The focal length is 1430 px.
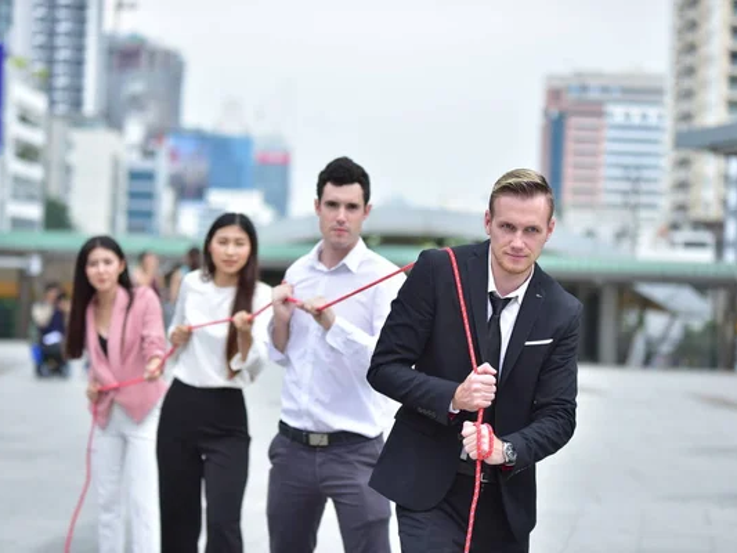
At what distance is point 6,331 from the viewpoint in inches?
1639

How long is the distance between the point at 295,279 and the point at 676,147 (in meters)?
17.1

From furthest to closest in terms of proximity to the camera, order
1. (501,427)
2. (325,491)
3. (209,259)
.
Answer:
(209,259) → (325,491) → (501,427)

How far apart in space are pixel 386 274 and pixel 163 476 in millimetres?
1323

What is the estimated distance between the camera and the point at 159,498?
18.5 feet

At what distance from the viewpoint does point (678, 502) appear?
387 inches

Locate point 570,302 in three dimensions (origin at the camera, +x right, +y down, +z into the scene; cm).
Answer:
(52, 7, 364)

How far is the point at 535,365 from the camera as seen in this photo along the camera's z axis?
11.7 feet

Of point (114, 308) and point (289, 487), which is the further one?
point (114, 308)

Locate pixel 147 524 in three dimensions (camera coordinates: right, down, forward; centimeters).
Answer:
(-94, 105, 607)

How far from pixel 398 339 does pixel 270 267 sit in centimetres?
4002

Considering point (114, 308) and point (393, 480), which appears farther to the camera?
point (114, 308)

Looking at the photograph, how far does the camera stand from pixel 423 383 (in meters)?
3.51

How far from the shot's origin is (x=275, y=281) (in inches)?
1714

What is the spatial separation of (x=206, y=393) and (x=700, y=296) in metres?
38.2

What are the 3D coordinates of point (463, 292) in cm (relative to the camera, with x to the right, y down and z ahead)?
(24, 4, 357)

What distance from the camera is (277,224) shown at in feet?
162

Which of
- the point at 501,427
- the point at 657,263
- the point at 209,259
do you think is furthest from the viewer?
the point at 657,263

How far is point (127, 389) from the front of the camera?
239 inches

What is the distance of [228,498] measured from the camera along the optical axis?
547 cm

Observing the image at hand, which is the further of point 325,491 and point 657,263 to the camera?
point 657,263

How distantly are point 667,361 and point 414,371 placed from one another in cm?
3678

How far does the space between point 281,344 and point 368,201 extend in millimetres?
602
